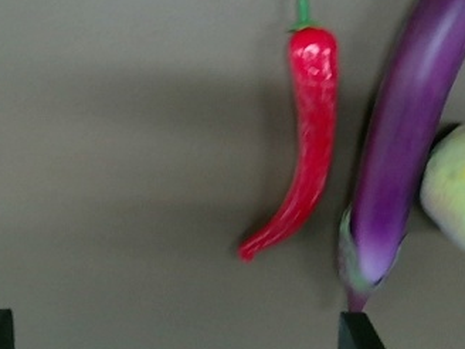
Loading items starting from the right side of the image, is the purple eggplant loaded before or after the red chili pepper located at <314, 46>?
Before.
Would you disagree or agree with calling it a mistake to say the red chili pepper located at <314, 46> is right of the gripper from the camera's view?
Disagree.
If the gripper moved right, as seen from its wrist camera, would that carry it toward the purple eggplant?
Yes.
